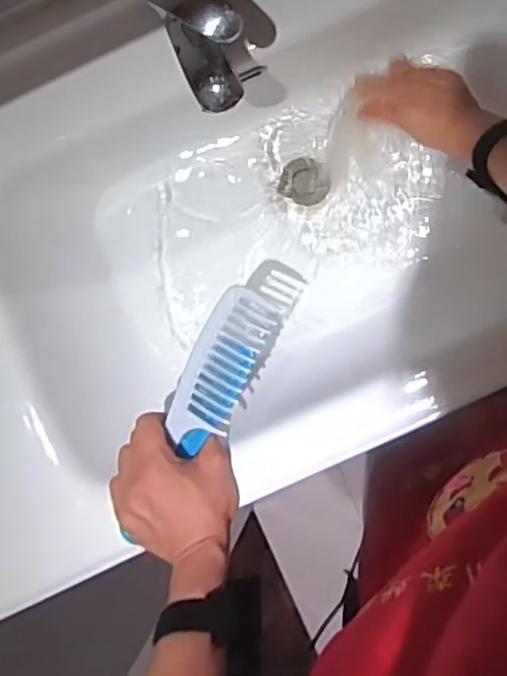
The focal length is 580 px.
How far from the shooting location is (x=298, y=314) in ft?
2.275

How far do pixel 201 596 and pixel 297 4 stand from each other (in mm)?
531

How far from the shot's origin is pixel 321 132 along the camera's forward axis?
64.9cm

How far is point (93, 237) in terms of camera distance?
27.34 inches

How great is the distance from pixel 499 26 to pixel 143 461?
0.535m

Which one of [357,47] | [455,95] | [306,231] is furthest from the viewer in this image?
[306,231]

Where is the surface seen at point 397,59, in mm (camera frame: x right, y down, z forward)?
(156, -307, 575)

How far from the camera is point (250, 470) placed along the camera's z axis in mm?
615

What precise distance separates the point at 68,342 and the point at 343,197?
1.080ft

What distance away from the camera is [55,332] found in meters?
0.682

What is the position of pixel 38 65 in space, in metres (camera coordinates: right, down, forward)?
(-0.214, -0.280, 0.592)

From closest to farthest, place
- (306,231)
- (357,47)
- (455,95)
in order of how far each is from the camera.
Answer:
1. (455,95)
2. (357,47)
3. (306,231)

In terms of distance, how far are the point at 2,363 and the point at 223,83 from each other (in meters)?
0.363

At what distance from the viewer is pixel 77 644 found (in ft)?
3.442

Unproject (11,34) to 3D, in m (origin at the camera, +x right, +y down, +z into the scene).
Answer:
(-0.228, -0.293, 0.556)

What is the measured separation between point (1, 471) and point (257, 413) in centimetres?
24.5

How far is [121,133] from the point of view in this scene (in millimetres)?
658

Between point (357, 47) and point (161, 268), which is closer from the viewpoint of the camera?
point (357, 47)

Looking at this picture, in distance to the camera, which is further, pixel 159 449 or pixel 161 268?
pixel 161 268

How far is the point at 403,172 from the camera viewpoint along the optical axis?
638 millimetres

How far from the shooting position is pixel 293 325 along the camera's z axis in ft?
2.277

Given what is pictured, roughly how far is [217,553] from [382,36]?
0.513 meters
